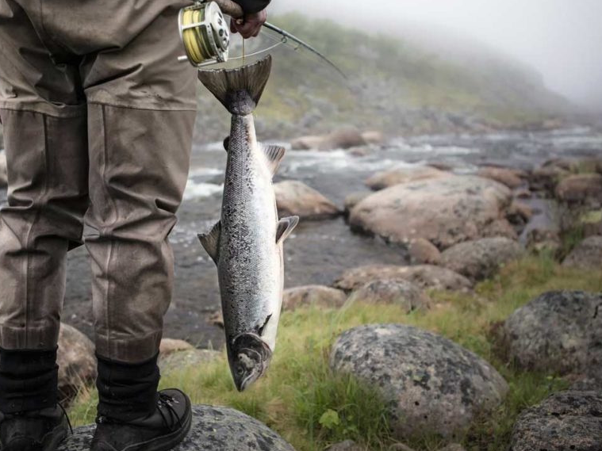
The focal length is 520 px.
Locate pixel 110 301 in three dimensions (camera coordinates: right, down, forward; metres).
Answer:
(-0.68, 0.27, 1.84)

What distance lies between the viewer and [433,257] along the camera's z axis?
9346 mm

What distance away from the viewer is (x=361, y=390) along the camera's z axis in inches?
140

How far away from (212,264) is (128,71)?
6.82 metres

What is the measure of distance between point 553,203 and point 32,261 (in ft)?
39.8

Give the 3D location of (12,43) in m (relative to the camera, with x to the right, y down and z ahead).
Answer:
(-1.06, -0.67, 1.88)

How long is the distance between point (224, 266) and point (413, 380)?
2092 millimetres

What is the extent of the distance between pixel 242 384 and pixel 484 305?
5.10 meters

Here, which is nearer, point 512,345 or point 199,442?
point 199,442

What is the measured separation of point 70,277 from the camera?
25.1 feet

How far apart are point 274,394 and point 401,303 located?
2791mm

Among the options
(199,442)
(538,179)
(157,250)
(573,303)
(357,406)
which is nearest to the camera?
(157,250)

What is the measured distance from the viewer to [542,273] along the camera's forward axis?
23.6ft

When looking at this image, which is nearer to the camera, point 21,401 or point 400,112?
point 21,401

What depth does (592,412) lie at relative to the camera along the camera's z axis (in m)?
2.81

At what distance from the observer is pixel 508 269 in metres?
7.76

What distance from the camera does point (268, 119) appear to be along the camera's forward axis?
41.2 metres

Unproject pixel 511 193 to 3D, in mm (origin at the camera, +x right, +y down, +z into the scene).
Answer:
(5492, -852, 13856)

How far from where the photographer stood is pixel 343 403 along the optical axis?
353cm

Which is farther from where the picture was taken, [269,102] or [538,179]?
[269,102]

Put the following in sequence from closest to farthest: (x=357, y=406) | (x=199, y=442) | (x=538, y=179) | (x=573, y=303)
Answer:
1. (x=199, y=442)
2. (x=357, y=406)
3. (x=573, y=303)
4. (x=538, y=179)

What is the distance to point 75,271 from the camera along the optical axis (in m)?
7.92

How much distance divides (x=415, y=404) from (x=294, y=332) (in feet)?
5.17
